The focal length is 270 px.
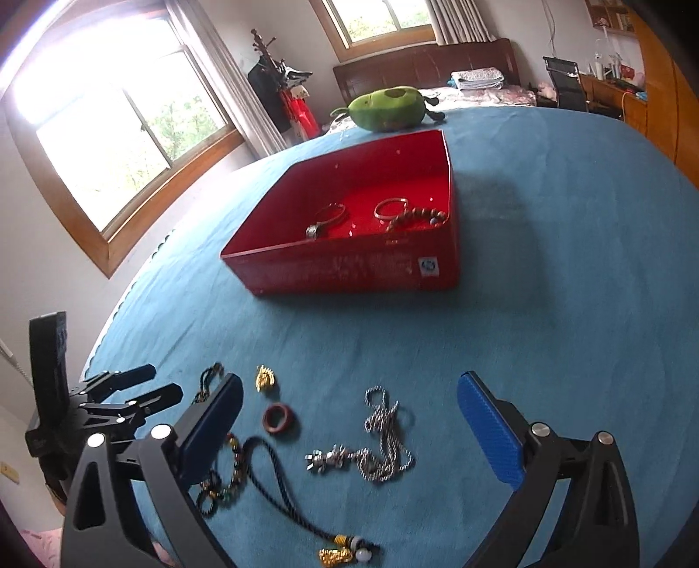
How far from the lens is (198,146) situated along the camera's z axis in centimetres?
150.3

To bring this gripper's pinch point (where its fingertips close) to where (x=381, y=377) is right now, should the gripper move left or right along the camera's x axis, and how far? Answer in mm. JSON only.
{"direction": "right", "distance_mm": 23}

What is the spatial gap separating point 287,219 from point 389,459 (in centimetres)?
34.8

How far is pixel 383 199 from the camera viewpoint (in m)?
0.353

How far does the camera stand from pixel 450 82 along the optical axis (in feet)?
5.364

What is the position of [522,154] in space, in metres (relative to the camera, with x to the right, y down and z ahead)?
(0.272, -0.226, 0.312)

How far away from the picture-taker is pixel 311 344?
243 millimetres

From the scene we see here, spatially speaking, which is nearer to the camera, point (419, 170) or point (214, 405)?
point (214, 405)

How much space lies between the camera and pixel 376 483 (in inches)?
5.85

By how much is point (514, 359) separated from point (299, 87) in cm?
267.7

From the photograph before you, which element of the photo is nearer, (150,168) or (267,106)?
(150,168)

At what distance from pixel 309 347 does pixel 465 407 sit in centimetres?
16.8

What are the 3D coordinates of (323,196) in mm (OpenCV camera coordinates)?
(-44, -169, 425)

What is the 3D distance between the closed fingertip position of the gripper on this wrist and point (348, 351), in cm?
9.4

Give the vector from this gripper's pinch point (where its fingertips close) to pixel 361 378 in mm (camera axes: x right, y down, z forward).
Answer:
(9, 27, 75)

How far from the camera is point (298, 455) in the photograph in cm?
17.9

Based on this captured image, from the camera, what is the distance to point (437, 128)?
1.525 ft

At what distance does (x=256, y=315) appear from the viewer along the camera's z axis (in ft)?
0.972

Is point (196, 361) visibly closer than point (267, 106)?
Yes

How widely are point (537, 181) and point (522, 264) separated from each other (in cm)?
16.0

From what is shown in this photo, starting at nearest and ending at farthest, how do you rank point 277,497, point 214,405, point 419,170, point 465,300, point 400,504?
point 214,405, point 400,504, point 277,497, point 465,300, point 419,170

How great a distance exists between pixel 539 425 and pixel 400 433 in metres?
0.120

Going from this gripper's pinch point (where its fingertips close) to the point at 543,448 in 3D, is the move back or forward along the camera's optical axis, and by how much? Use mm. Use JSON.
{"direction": "back", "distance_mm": 78}

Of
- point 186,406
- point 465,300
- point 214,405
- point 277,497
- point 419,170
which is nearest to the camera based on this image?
point 214,405

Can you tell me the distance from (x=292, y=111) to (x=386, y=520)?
2.649 metres

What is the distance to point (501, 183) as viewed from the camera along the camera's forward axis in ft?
0.936

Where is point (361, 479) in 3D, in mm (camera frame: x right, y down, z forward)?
(9, 125, 153)
